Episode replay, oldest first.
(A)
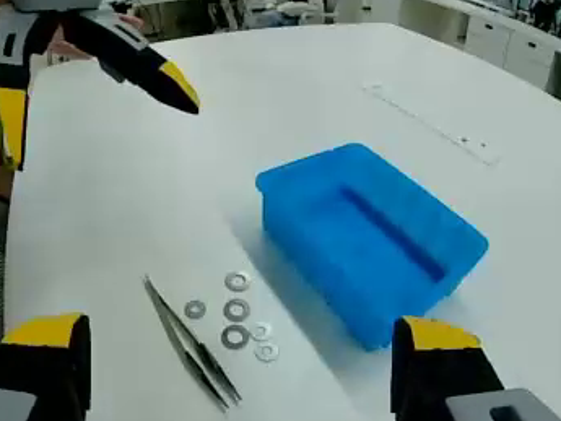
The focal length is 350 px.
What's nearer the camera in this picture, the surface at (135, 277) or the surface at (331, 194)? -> surface at (135, 277)
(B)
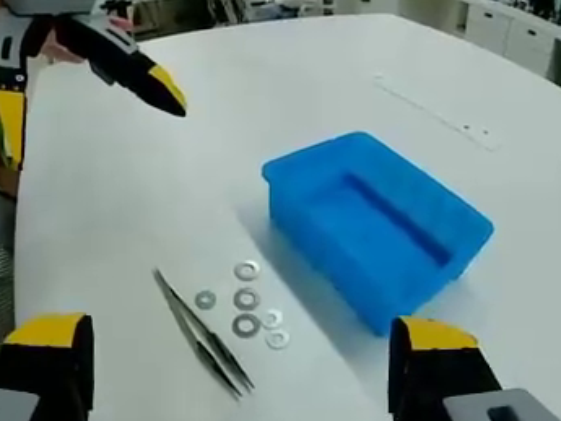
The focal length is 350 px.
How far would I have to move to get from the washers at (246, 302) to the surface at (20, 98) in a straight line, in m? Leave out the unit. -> 0.213
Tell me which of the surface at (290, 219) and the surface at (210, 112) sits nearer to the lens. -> surface at (290, 219)
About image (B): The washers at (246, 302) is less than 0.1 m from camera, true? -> No.
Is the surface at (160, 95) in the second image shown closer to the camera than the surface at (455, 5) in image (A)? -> Yes.
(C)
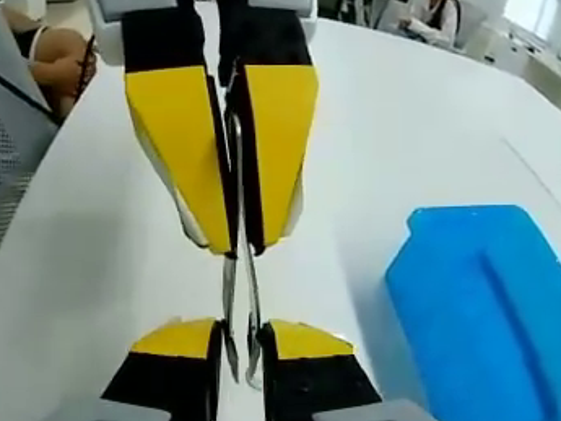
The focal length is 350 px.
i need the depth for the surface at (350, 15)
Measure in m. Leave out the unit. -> 2.053
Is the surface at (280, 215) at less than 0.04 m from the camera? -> No.
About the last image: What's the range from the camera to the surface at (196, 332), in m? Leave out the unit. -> 0.095
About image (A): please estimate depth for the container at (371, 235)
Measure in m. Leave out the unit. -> 0.310
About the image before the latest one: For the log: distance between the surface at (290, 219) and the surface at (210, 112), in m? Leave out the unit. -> 0.252
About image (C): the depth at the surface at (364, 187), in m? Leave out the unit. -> 0.280
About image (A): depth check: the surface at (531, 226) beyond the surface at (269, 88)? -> No.
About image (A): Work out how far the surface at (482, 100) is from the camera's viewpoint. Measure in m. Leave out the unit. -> 0.605
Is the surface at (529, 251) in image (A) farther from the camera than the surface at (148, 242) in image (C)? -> Yes.
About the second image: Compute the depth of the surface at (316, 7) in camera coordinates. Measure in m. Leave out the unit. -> 2.021
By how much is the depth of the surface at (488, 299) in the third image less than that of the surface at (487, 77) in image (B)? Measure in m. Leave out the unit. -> 0.440
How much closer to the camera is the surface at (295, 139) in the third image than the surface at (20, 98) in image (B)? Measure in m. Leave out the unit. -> 0.080
